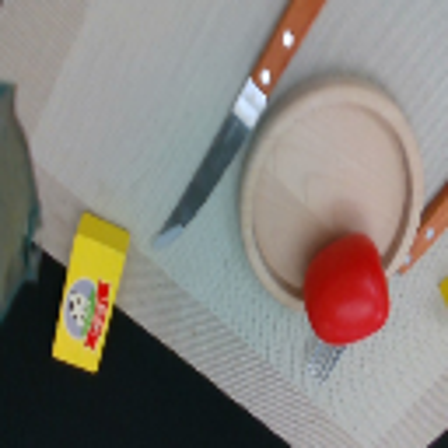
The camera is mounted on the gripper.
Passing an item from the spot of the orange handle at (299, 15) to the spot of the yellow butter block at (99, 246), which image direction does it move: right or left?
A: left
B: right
A: left
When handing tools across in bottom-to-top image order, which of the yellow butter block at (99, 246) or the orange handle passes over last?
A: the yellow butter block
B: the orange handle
B: the orange handle
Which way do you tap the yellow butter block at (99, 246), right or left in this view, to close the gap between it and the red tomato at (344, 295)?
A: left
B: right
B: right
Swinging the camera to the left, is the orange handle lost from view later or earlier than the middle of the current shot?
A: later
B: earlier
B: earlier
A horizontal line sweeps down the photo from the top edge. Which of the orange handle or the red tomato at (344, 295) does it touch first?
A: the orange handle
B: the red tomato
A: the orange handle
